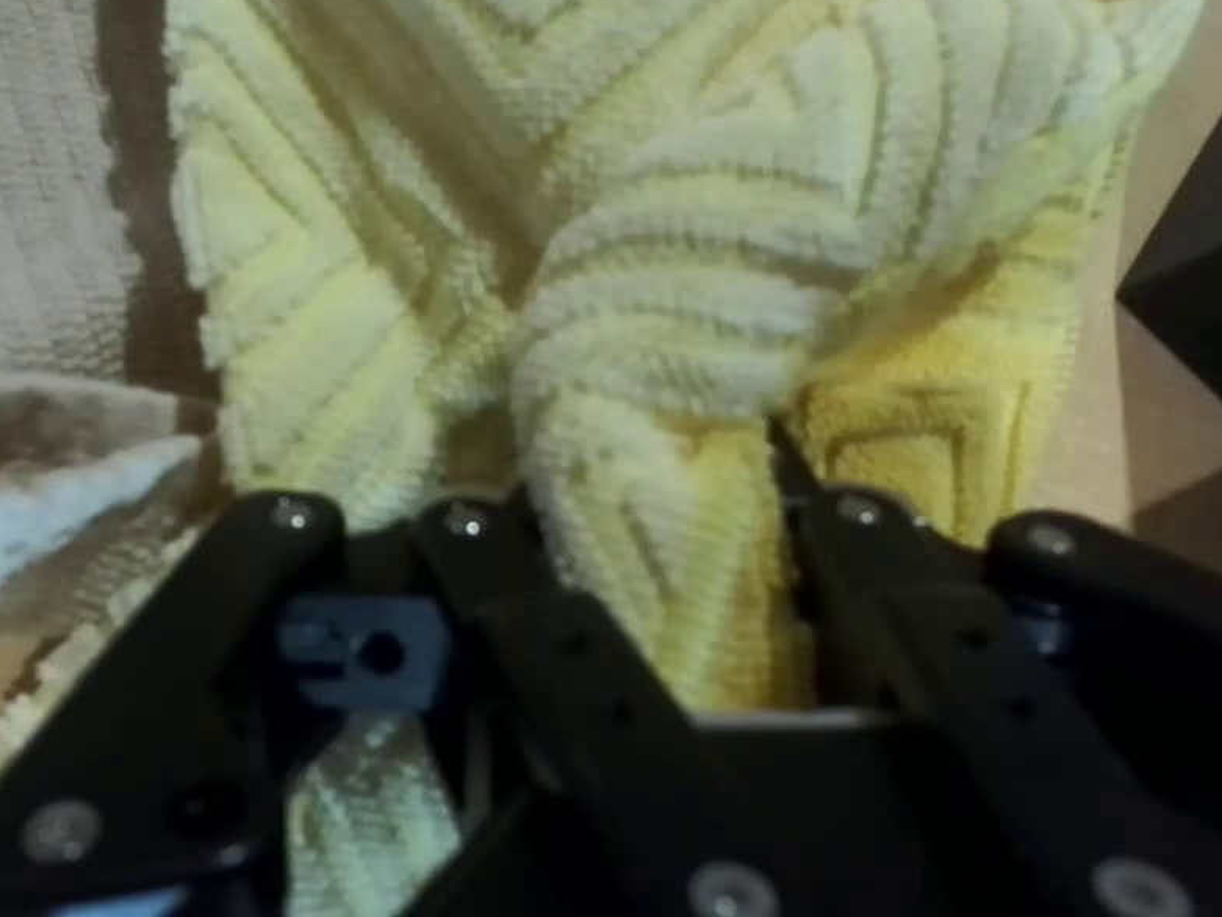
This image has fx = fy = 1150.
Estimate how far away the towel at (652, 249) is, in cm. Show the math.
True span ≈ 11.7 cm
Edges: (186, 249), (1086, 249)
Span in pixels = 1086 - 186 = 900 px
Distance = focal length × true span / span in pixels = 1150 × 11.7 / 900 = 14.9 cm
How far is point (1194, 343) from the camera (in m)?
0.260
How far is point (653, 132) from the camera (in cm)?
14.3
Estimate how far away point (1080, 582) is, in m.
0.114
